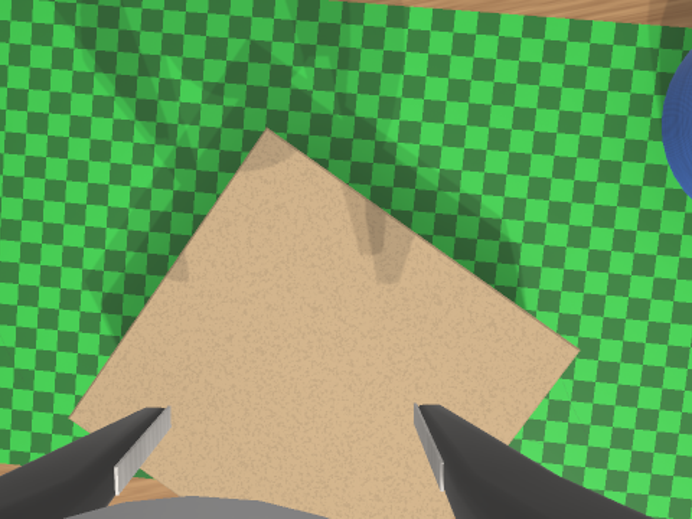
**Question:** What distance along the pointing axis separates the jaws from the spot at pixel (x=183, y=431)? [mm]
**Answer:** Around 50 mm.

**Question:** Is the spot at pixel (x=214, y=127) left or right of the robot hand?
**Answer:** Left.

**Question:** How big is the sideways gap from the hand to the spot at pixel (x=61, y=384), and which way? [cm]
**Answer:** 11.8 cm left.

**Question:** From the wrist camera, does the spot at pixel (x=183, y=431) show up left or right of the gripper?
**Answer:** Left.

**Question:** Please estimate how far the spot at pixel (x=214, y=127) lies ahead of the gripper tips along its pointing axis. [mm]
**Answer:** Around 108 mm.

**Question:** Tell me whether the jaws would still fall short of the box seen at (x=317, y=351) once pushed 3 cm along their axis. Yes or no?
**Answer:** Yes.

